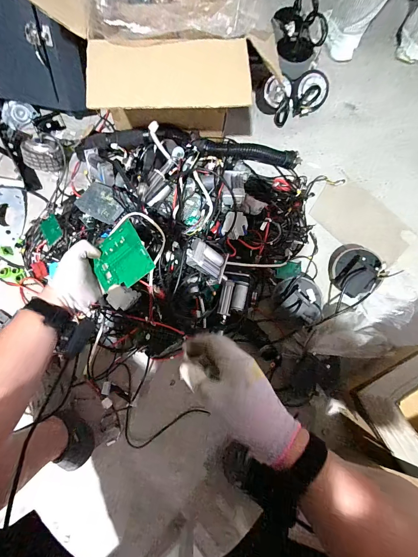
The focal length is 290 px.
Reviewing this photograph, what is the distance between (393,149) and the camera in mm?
1033

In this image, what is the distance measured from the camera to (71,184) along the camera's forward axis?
0.980m

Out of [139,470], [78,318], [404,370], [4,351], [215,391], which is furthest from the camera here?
[139,470]

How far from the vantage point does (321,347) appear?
811 mm

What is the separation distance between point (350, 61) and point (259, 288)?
99.7 centimetres

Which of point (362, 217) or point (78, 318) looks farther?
point (362, 217)

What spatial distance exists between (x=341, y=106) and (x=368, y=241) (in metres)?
0.541

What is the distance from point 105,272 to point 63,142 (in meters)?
0.791

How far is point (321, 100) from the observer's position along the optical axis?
3.428 feet

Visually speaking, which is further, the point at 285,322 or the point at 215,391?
the point at 285,322

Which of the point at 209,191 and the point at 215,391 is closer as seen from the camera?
the point at 215,391

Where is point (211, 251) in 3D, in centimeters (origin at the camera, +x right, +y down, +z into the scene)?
(0.4, -7.4, 77.4)

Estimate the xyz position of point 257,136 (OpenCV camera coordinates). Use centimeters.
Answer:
(17.5, -51.5, 105.8)

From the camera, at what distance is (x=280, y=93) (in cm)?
100.0

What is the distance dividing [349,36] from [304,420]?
134.2 cm

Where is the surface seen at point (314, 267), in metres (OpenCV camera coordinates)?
(0.339, -0.034, 0.933)

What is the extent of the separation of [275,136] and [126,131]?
53.3cm

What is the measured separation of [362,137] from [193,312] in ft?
2.940

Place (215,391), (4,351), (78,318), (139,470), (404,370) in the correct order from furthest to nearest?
(139,470), (404,370), (78,318), (4,351), (215,391)

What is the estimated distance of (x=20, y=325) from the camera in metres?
0.377

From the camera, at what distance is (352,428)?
0.797m

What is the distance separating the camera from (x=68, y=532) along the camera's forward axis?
2.285 feet

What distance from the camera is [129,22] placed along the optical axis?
0.598 m
